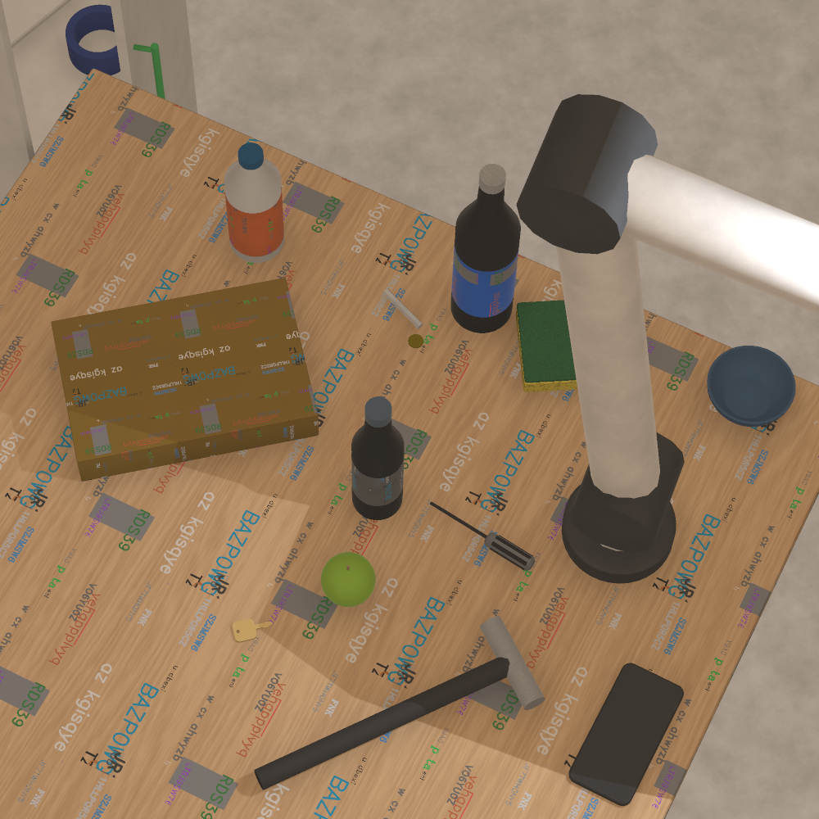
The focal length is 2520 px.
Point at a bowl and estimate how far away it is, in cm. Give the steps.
Position in the image: (751, 386)
Edges: (708, 386), (795, 386)
Size in pixels = 795 − 708 = 87 px
Real size ≈ 10.4 cm
Distance = focal length × real size / size in pixels = 2520 × 10.4 / 87 = 301.2 cm
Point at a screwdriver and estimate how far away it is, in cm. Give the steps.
Position in the image: (499, 545)
Edges: (430, 502), (532, 565)
Size in pixels = √((532 − 430)² + (565 − 502)²) = 120 px
Real size ≈ 14.4 cm
Distance = focal length × real size / size in pixels = 2520 × 14.4 / 120 = 302.4 cm
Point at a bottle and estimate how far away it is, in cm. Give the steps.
Position in the image: (486, 256)
Edges: (455, 246), (517, 250)
Size in pixels = √((517 − 455)² + (250 − 246)²) = 62 px
Real size ≈ 7.3 cm
Distance = focal length × real size / size in pixels = 2520 × 7.3 / 62 = 296.7 cm
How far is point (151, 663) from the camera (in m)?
2.877
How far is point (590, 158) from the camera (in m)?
2.275
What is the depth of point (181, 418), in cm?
295.7
